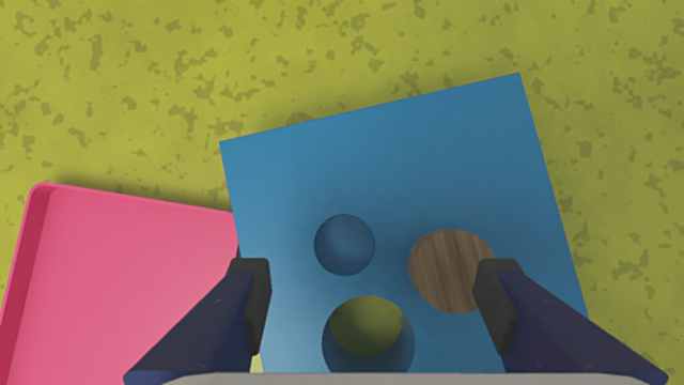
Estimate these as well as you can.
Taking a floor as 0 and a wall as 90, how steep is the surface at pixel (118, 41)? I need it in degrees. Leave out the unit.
0
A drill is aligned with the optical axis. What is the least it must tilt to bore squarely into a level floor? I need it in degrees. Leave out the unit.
6
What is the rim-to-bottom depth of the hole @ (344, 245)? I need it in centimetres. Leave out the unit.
1.1
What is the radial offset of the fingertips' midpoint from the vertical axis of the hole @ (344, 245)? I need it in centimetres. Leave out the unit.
1.2
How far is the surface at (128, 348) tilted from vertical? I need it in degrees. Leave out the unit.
90
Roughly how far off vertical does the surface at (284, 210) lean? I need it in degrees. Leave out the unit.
90
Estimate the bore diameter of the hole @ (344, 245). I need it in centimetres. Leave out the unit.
2.5
